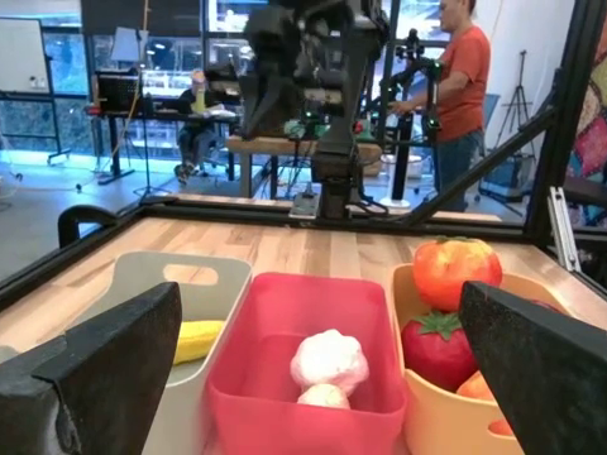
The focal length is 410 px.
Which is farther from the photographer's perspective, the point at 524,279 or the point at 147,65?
the point at 147,65

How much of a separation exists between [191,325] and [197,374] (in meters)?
0.139

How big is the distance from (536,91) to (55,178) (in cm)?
472.3

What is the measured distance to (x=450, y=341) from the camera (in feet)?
1.078

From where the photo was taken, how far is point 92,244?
602 millimetres

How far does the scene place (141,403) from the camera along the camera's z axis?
0.082 metres

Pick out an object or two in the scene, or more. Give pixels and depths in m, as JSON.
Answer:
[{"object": "orange shirt", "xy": [463, 76], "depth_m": 2.206}]

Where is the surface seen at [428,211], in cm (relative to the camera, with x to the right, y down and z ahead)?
(22.5, -2.9, 75.8)

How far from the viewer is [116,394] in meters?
0.073

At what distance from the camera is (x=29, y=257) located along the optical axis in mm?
2482

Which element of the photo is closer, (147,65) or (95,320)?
(95,320)

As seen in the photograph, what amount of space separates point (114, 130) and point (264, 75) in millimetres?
4000

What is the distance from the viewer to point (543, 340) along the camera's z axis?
0.258ft

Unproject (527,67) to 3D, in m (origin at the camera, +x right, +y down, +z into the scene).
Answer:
(1.979, -1.416, 3.715)

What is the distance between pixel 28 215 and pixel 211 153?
1751mm

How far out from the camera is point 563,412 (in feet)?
0.244

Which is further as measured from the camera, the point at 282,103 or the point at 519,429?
the point at 282,103

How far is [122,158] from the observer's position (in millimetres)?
4226
